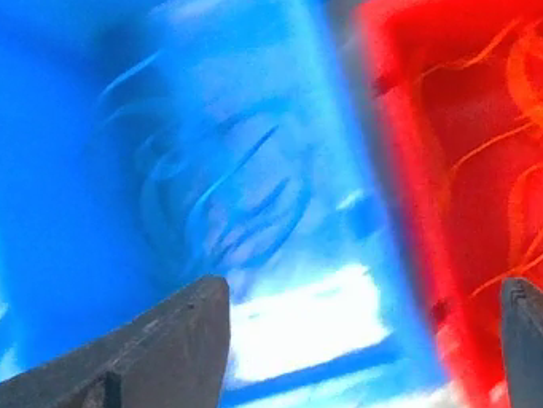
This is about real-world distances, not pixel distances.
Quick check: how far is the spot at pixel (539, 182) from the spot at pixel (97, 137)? Approximately 21.9 cm.
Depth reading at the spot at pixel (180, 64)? That's 37.7 cm.
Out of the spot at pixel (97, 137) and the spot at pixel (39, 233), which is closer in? The spot at pixel (39, 233) is the nearer one.
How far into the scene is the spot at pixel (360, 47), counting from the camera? Roughly 34.8 cm.
